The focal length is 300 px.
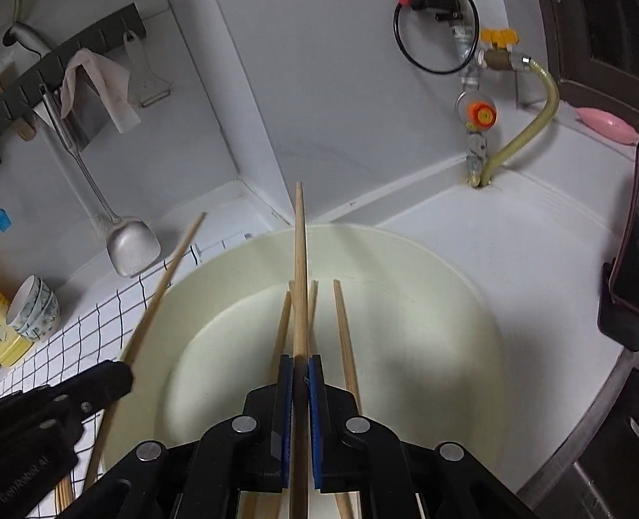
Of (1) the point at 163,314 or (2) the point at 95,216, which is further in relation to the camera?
(2) the point at 95,216

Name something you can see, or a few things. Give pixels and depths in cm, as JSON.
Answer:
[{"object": "metal ladle", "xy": [133, 247], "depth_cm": 41.4}, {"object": "paler chopstick", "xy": [299, 267], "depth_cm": 16.4}]

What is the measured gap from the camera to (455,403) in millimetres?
175

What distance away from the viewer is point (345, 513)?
0.135 metres

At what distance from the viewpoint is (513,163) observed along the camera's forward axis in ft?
1.174

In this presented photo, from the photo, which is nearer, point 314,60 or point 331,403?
point 331,403

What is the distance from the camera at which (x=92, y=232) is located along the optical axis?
1.458 ft

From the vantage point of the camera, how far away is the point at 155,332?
24.0 cm

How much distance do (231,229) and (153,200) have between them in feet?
0.574

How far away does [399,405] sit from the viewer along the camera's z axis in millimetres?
187

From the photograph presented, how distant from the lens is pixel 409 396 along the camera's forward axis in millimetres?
189

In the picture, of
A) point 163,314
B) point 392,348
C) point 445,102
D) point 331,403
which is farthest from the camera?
point 445,102

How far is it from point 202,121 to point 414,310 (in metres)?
0.460

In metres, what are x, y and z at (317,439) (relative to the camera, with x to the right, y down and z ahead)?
(0.000, 0.051, 0.075)

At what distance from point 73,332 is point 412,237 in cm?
52.8

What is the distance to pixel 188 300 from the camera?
0.266 m

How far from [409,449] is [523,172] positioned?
1.405 feet

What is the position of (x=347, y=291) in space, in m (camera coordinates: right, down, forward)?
(0.026, 0.029, 0.275)
